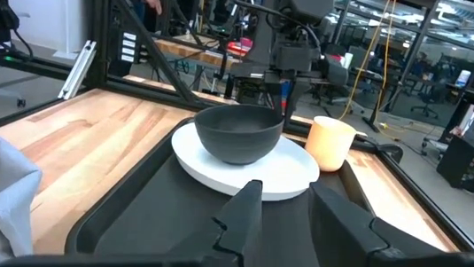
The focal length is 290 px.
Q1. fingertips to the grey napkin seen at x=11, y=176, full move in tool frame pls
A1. left 0.211 meters, down 0.045 meters and forward 0.108 meters

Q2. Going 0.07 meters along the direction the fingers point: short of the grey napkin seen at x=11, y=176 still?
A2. yes

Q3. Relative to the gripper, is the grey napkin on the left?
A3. yes

